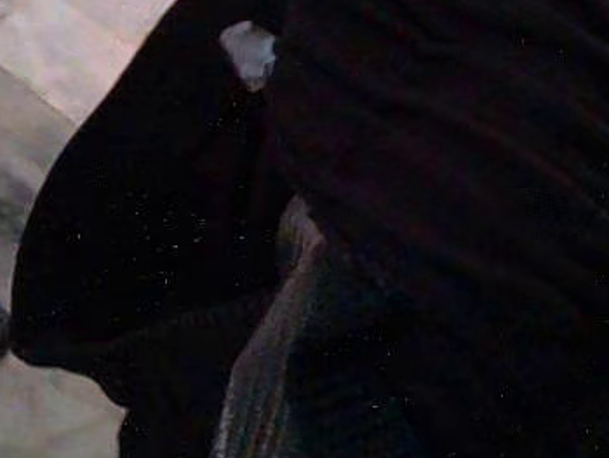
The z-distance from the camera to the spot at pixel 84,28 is 97.8 cm.
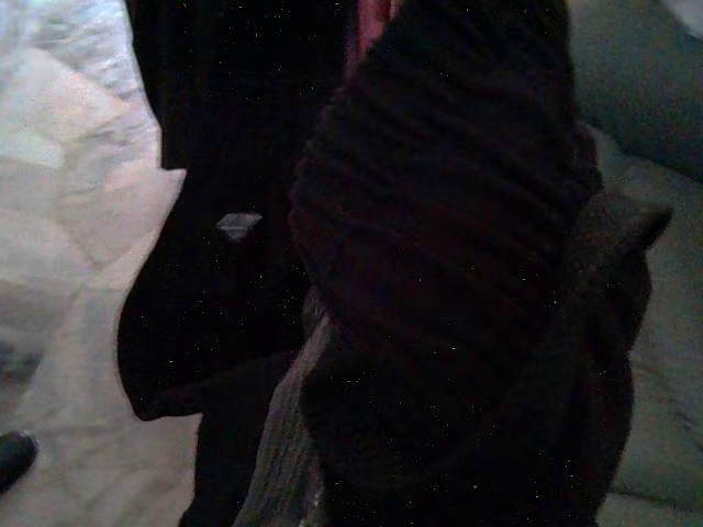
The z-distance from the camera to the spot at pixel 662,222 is 7.0 cm.
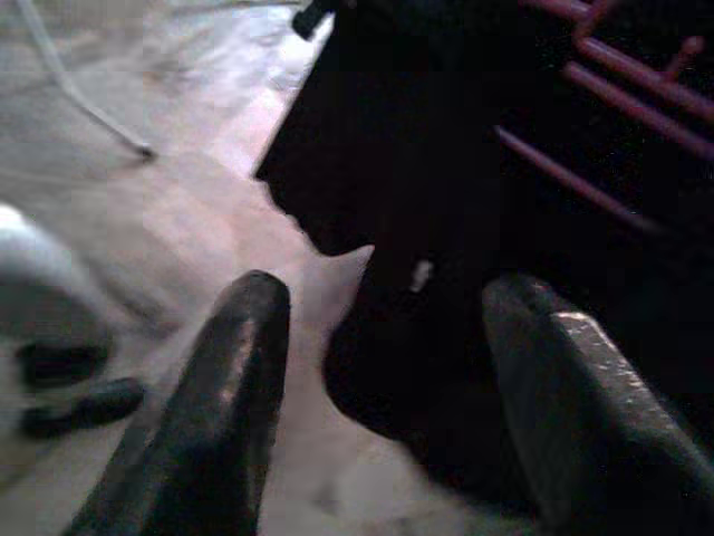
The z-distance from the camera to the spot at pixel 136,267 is 90.4 cm.
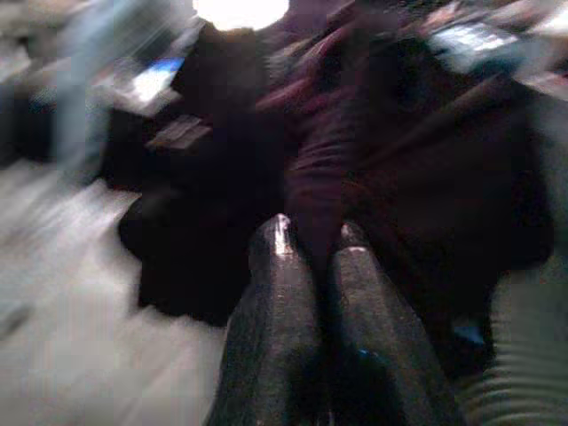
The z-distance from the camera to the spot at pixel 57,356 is 85.3 cm.
